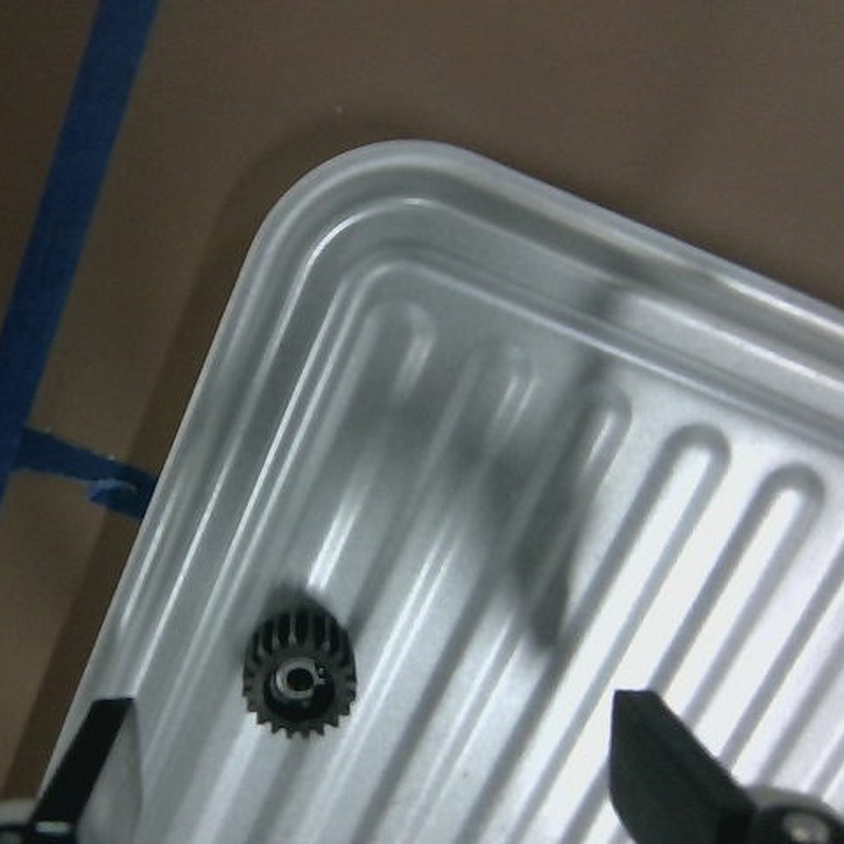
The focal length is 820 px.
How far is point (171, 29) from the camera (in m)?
0.141
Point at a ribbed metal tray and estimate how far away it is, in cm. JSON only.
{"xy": [549, 447], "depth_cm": 15.0}
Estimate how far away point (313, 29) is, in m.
0.140
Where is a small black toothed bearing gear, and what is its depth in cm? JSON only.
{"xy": [299, 669], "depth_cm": 15.0}
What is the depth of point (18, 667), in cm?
16.5
